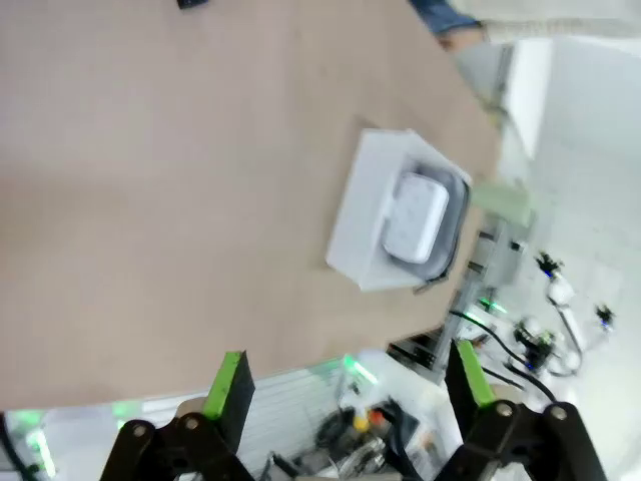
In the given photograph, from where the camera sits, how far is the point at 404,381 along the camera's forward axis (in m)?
0.959

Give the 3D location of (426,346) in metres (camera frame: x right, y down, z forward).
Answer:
(0.615, 0.543, 2.160)

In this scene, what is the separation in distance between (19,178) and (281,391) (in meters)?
0.743

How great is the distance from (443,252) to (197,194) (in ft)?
1.426

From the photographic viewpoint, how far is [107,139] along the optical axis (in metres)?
0.245

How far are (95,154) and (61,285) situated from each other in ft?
0.376

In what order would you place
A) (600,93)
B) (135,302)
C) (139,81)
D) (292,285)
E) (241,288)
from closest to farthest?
(139,81) → (135,302) → (241,288) → (292,285) → (600,93)

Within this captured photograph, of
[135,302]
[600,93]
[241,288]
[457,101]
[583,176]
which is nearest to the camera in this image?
[135,302]

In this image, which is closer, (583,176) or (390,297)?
(390,297)

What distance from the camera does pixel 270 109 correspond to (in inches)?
14.07

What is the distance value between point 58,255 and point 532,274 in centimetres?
362.5

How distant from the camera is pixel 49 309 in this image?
248 mm

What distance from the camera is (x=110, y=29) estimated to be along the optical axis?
205 millimetres

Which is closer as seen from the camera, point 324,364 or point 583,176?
point 324,364

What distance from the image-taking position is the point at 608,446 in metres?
2.310

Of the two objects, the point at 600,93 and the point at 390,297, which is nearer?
the point at 390,297

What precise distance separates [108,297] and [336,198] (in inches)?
12.44

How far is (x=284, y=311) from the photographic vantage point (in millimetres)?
495

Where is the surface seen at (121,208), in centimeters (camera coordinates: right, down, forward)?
(-17.8, -4.3, 27.6)

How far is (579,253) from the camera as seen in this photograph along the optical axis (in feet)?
9.138

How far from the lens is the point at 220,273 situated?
38.8 centimetres

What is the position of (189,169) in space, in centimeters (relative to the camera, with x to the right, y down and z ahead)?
(-12.9, -8.3, 31.4)

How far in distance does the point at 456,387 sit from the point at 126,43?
31.7cm
